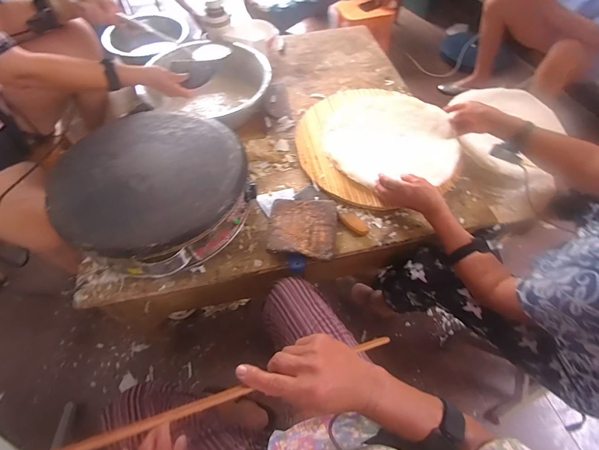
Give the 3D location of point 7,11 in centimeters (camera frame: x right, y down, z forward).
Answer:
(-71.5, -52.5, 76.7)

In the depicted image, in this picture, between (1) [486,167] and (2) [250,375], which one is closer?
(2) [250,375]

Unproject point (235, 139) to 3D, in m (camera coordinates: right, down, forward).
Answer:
(-0.140, -0.188, 0.694)

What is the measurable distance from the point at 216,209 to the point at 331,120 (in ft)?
1.64

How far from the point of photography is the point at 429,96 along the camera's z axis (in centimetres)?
172.4

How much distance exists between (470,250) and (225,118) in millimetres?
730

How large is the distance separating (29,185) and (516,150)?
1.26 m

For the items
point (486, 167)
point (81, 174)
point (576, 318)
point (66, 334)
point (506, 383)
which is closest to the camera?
point (576, 318)

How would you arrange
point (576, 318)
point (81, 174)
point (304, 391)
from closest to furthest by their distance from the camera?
1. point (304, 391)
2. point (576, 318)
3. point (81, 174)

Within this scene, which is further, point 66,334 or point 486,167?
point 66,334

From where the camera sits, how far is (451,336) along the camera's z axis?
1.06m

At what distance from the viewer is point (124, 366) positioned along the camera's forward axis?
1065 millimetres

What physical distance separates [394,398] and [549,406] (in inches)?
35.79

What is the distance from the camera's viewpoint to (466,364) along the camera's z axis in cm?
101.5

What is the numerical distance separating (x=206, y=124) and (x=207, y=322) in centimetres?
70.9

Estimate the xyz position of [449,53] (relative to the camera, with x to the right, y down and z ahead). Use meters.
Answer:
(0.990, -1.139, 2.085)

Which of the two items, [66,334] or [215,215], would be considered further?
[66,334]

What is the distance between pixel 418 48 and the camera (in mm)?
2120

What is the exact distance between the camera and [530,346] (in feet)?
2.12

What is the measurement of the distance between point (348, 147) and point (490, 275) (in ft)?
1.48

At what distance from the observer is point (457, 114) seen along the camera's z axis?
0.86 meters

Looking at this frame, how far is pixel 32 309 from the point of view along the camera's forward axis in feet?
3.67

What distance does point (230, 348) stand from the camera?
1.07m
